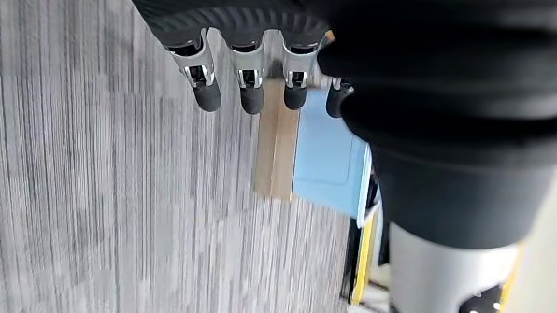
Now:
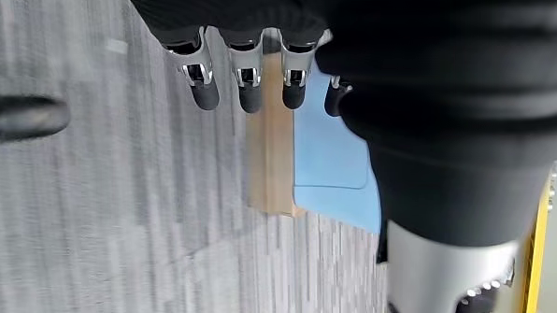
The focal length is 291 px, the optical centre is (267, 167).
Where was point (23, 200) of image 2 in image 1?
[133, 175]
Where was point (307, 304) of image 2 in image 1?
[283, 269]
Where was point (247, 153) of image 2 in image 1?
[257, 150]
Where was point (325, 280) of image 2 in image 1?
[297, 252]
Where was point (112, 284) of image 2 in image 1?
[172, 237]
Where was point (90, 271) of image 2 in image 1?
[161, 226]
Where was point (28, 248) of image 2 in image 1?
[132, 207]
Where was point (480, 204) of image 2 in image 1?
on the gripper
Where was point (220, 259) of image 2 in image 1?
[233, 227]
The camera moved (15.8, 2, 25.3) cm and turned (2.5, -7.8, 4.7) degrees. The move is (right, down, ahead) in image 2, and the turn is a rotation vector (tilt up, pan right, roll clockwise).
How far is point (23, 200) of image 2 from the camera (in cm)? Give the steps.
Match in image 1: (133, 175)
Lens distortion: small
Without the rotation = (133, 175) rotated by (-2.5, 7.8, -4.7) degrees = (180, 196)
Parallax in x = 180 - 23 = 157 px
Pixels from centre = 180 - 267 = -87 px
Depth = (focal length * move right - pixels from centre * move ahead) / parallax = (291 * 15.8 - (-87) * 25.3) / 157 = (4597.8 - (-2201.1)) / 157 = 6798.9 / 157 = 43.3 cm
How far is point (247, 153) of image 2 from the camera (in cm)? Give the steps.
Match in image 1: (257, 150)
Lens distortion: small
Without the rotation = (257, 150) rotated by (-2.5, 7.8, -4.7) degrees = (296, 162)
Parallax in x = 296 - 247 = 49 px
Pixels from centre = 296 - 267 = 29 px
Depth = (focal length * move right - pixels from centre * move ahead) / parallax = (291 * 15.8 - 29 * 25.3) / 49 = (4597.8 - 733.7) / 49 = 3864.1 / 49 = 78.9 cm
